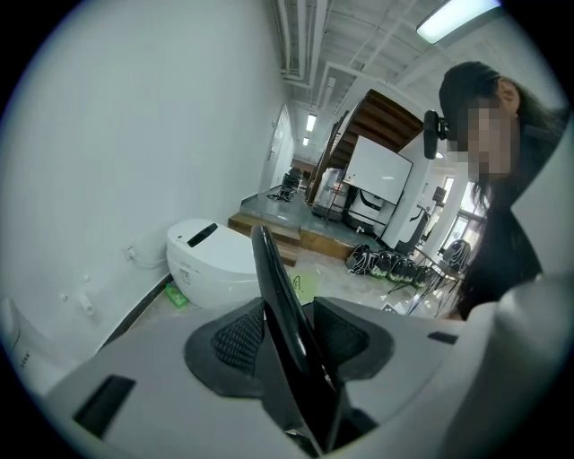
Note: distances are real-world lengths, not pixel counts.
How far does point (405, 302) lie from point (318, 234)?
1726 millimetres

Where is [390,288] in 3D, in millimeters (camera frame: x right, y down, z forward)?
(1592, 897, 1740)

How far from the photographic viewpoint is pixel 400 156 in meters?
1.956

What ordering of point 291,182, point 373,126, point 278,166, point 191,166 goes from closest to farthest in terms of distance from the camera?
point 191,166 < point 373,126 < point 278,166 < point 291,182

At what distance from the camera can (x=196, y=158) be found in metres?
0.837

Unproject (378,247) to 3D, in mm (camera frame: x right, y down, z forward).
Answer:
(1694, 315, 2272)

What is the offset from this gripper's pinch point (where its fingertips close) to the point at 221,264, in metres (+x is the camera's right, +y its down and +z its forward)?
(-0.355, 0.119, 0.527)

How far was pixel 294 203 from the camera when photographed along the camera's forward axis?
11.536ft

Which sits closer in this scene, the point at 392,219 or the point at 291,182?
the point at 392,219

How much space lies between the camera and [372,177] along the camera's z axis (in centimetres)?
215.7

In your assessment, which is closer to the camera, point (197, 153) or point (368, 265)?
point (197, 153)

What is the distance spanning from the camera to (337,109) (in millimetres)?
2345

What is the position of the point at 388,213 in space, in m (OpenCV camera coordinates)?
(2.086, -0.366, 2.450)

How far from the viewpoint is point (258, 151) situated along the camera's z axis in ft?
6.859

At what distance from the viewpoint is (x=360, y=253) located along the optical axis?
1.776 meters

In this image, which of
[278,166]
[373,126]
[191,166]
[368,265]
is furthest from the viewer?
[278,166]

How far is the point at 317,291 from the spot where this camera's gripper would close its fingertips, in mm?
1386

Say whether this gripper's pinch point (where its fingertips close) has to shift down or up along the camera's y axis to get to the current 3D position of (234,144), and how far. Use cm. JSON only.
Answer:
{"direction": "up", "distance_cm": 101.1}

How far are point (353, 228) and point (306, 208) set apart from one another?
1243mm

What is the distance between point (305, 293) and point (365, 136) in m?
3.091

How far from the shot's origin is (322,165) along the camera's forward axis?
3528 mm

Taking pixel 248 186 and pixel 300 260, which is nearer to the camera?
pixel 300 260

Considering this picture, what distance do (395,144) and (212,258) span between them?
371.4cm

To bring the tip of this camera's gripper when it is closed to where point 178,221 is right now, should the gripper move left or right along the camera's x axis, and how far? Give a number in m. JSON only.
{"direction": "left", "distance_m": 0.844}

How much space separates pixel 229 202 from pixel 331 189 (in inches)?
80.74

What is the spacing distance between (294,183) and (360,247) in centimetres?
482.9

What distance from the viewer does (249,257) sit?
0.785 metres
